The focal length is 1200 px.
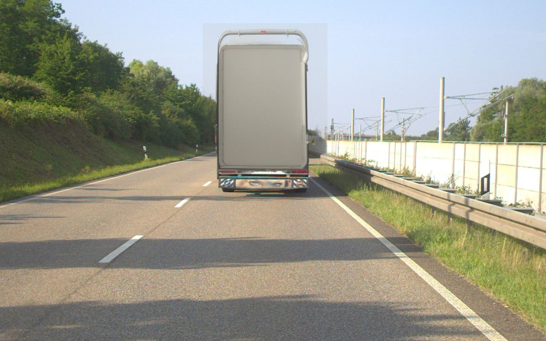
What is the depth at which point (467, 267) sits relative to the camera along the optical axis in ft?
44.7

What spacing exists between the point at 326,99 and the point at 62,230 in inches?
461

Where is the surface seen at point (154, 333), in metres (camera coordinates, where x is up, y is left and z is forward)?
(-1.26, 0.92, 9.40)

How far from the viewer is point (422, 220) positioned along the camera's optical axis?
819 inches

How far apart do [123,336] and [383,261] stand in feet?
20.7

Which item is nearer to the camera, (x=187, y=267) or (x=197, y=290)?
(x=197, y=290)

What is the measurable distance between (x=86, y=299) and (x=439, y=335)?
141 inches

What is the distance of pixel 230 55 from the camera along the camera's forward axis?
30.0 m

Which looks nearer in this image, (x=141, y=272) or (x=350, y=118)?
(x=141, y=272)

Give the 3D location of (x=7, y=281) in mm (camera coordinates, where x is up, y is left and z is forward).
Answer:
(-1158, 2786, 12640)

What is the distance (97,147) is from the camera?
224ft

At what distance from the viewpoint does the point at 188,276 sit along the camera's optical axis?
13.4m

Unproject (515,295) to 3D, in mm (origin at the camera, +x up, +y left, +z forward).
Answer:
(-1148, -2242, 11116)

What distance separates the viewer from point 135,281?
1283 cm

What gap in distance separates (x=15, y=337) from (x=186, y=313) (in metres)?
1.86

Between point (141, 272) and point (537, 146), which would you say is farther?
point (537, 146)

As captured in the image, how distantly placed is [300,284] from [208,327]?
306 centimetres

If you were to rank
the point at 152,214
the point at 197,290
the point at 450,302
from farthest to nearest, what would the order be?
1. the point at 152,214
2. the point at 197,290
3. the point at 450,302

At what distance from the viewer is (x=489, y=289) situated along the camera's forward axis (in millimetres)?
11961

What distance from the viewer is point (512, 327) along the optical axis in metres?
9.84

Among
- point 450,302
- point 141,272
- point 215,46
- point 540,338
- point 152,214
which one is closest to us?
point 540,338

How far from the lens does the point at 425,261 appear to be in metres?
15.0

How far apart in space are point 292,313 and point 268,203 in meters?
17.7
